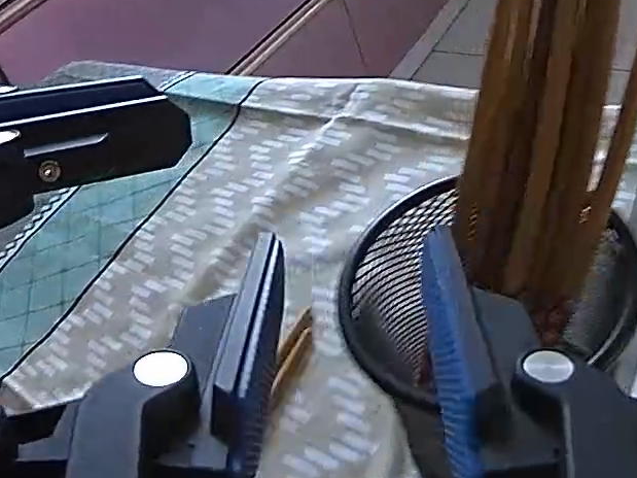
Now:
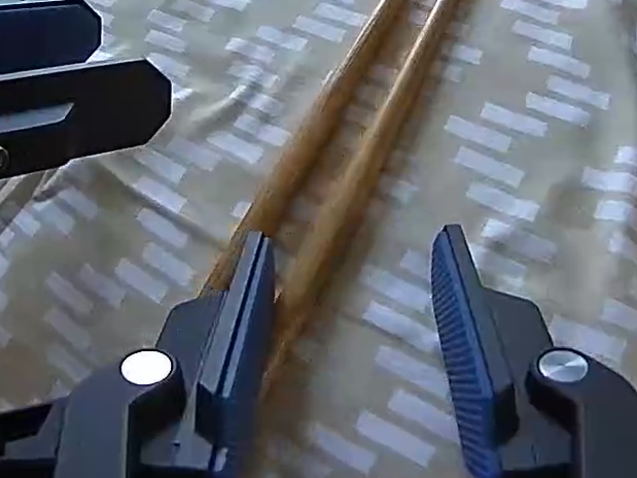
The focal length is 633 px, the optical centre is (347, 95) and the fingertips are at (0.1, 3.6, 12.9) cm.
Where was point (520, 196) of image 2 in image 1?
out of view
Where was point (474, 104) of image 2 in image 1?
[300, 447]
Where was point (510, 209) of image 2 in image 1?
out of view
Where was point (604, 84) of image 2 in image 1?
[376, 439]
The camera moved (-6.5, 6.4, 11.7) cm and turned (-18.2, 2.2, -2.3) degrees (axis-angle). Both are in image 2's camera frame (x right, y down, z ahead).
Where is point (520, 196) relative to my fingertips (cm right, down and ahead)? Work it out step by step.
In image 1: out of view, so can't triangulate
Depth ≈ 13.4 cm
Right of the camera ≈ 3.8 cm
Down from the camera ≈ 2.2 cm
Offset = (right, down, depth) − fingertips = (3.8, 2.2, 13.4) − (0.1, 3.6, 12.9) = (3.7, -1.4, 0.5) cm
Would the fingertips close on that exact spot? maybe
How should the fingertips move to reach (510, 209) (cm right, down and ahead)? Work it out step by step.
In image 1: out of view, so can't triangulate
Depth ≈ 13.3 cm
Right of the camera ≈ 3.6 cm
Down from the camera ≈ 2.5 cm
Offset = (right, down, depth) − fingertips = (3.6, 2.5, 13.3) − (0.1, 3.6, 12.9) = (3.5, -1.1, 0.4) cm
Would the fingertips close on that exact spot? maybe
